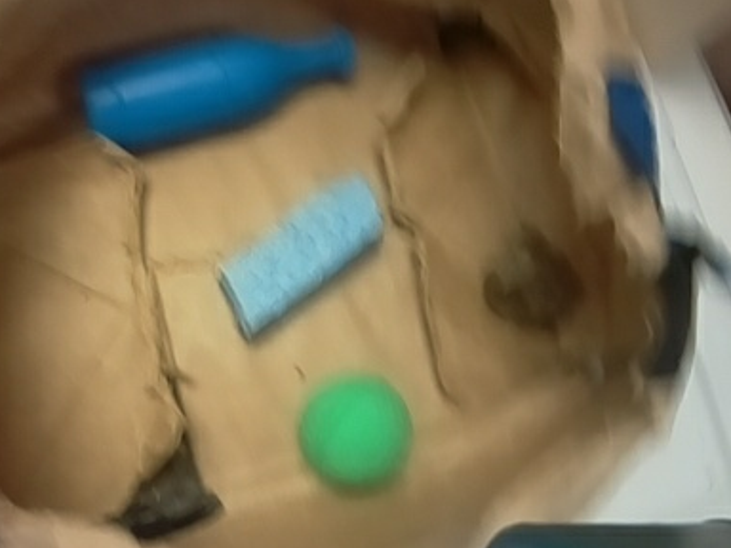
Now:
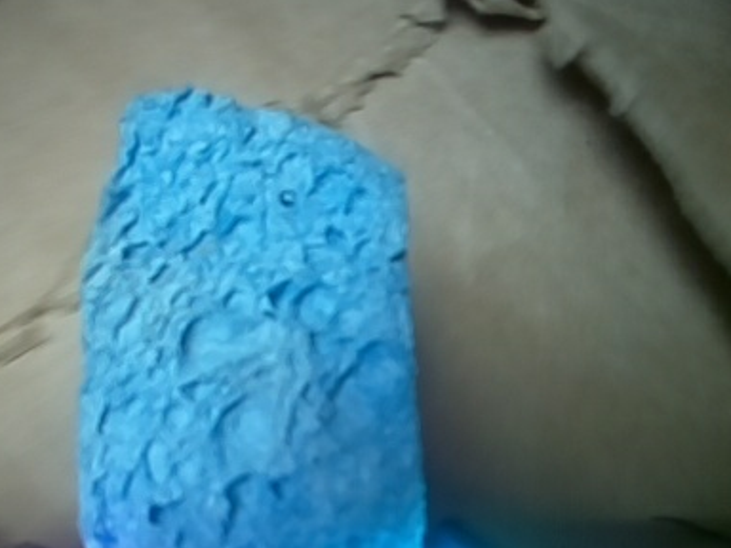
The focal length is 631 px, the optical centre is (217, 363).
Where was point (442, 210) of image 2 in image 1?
[371, 272]
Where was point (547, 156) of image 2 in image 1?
[414, 270]
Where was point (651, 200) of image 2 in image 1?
[442, 299]
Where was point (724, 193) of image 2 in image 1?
[468, 307]
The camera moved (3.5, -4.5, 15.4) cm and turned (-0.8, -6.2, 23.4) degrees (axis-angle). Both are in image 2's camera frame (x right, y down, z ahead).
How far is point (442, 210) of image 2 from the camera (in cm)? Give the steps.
Match in image 1: (371, 272)
Lens distortion: small
Corrected for the turn = (371, 272) rotated by (0.8, 6.2, -23.4) degrees = (391, 191)
Disparity in x = 391 − 442 = -51 px
Pixels from centre = 391 − 217 = 174 px
Depth = (focal length × move right − pixels from centre × move ahead) / disparity = (631 × 3.5 − 174 × 15.4) / (-51) = (2208.5 − 2679.6) / (-51) = -471.1 / (-51) = 9.2 cm
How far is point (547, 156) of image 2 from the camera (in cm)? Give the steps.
Match in image 1: (414, 270)
Lens distortion: too large to triangulate
Estimated depth ≈ 9.2 cm
